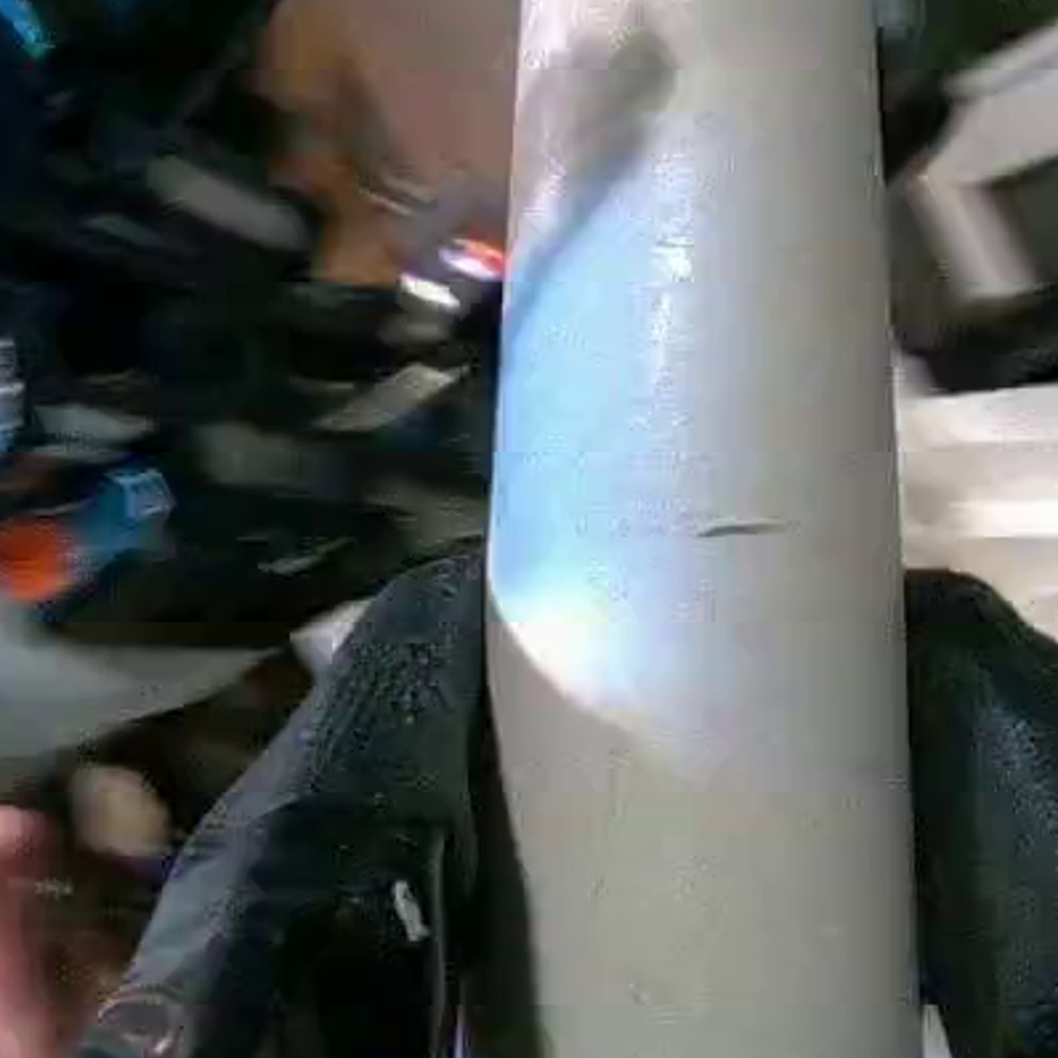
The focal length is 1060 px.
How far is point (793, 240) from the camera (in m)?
0.09
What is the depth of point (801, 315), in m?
0.09
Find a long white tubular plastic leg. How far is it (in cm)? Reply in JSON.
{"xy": [689, 431], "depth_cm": 8.7}
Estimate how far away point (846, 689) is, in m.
0.08
